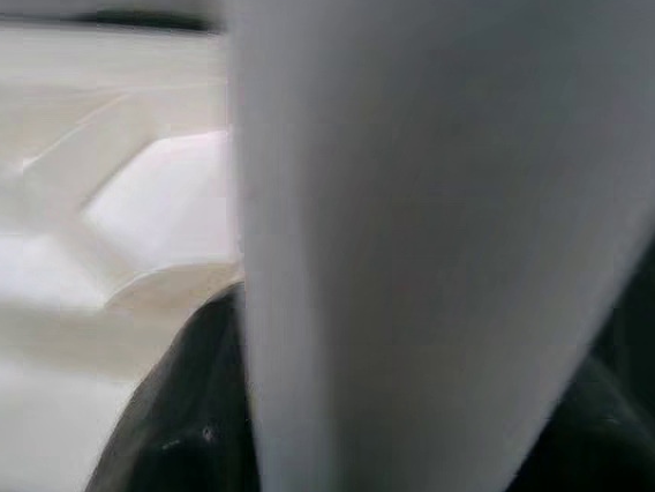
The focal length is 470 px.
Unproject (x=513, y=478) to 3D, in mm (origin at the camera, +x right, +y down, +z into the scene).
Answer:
(24, 30, 60)

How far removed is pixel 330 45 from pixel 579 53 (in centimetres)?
2.5

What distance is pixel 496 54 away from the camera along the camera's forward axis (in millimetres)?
46

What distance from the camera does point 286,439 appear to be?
5.9 centimetres

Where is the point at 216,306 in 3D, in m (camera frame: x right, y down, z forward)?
(-0.017, 0.009, 0.070)

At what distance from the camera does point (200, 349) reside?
6.3 cm

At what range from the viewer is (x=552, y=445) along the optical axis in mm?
59

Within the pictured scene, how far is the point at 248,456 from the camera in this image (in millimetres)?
61

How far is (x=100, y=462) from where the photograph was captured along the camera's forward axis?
57 millimetres

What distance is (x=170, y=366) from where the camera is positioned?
6.1cm

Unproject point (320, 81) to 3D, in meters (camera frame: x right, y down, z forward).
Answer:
(-0.001, -0.019, 0.054)

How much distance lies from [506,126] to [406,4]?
0.051ft

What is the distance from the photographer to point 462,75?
4.7 centimetres

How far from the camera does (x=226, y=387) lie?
0.192 feet
